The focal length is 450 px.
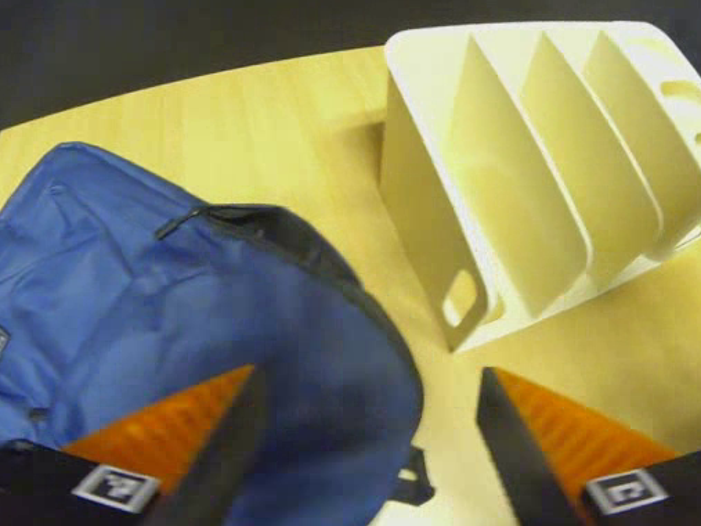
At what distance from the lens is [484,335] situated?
1.264 ft

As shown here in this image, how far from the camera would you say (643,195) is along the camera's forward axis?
12.08 inches

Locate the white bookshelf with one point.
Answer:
[559,169]

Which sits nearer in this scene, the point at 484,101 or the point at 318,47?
the point at 484,101

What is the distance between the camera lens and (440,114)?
1.340 feet

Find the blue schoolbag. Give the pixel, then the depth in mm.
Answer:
[130, 321], 320 mm

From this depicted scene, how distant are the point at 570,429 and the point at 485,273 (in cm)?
16.8

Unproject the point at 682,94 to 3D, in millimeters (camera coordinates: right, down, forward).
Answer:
(352, -186, 336)

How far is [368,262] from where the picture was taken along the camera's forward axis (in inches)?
16.89

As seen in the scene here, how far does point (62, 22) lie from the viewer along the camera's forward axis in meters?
0.378

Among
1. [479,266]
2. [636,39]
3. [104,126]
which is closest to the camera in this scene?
[479,266]

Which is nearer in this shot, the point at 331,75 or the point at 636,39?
the point at 636,39

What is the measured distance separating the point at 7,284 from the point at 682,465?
0.444 meters

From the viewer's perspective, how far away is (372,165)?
19.19 inches

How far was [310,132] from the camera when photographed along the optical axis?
510mm

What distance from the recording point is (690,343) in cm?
37.1

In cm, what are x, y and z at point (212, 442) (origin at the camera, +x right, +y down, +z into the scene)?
(-3.5, 5.4, 10.3)

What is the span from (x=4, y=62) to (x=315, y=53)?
0.455 m

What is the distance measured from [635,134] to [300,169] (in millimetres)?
366
